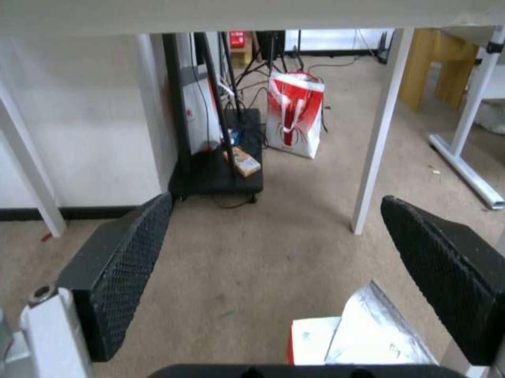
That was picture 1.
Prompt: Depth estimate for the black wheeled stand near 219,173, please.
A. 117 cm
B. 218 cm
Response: A

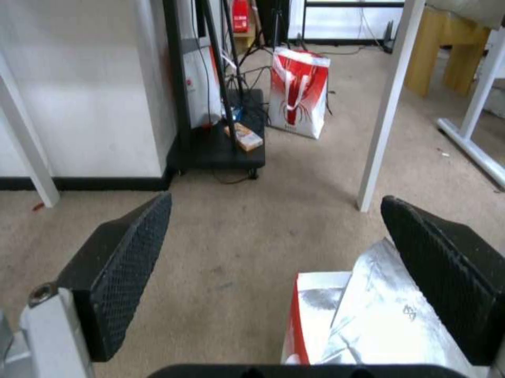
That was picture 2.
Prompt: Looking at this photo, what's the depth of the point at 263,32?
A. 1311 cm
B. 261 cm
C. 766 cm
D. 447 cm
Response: B

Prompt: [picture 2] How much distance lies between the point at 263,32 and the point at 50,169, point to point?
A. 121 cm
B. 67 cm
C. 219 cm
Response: C

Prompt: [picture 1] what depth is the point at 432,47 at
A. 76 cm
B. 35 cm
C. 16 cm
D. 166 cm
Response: D

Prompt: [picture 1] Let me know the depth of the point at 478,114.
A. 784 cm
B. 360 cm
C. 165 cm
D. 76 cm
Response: C

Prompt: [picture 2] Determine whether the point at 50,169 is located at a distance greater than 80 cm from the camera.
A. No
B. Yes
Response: B

